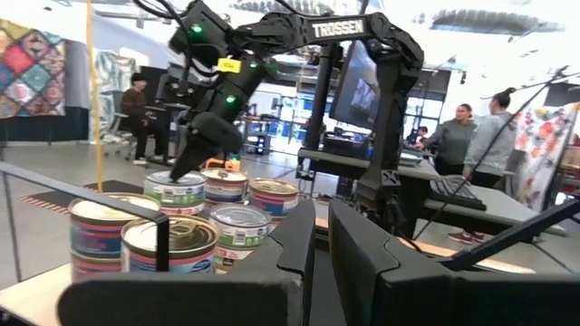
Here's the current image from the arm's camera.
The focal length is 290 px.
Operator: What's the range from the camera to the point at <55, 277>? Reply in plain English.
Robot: The depth of the point at <55, 277> is 0.31m.
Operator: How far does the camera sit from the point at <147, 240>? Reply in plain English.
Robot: The point at <147, 240> sits 0.25m from the camera.
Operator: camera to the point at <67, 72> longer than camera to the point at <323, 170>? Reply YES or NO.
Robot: YES
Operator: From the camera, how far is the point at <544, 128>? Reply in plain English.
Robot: Relative to the camera, the point at <544, 128> sits at a depth of 3.22m.
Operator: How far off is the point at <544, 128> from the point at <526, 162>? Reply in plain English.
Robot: Going straight from the point at <526, 162> to the point at <544, 128> covers 0.42m.
